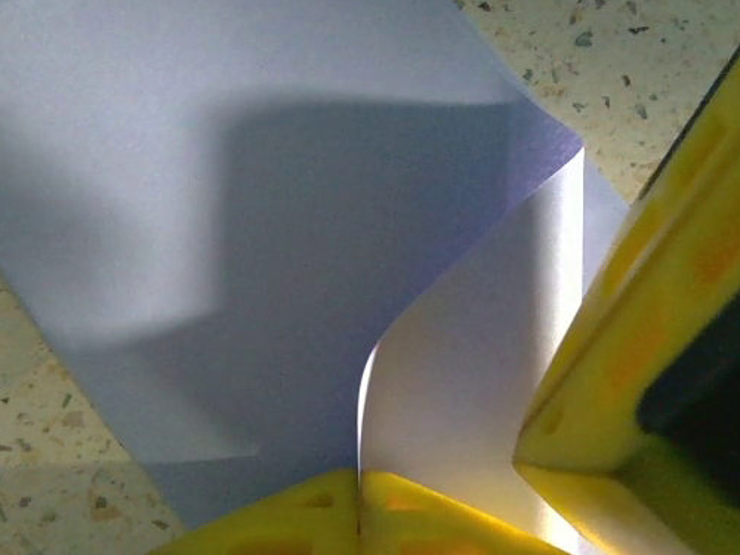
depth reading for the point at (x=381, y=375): 0.10 meters.
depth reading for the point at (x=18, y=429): 0.09 meters.
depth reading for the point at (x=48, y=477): 0.09 meters.
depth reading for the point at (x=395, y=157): 0.11 meters.
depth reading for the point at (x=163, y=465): 0.09 meters.
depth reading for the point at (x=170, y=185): 0.10 meters.
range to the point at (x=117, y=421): 0.09 meters.
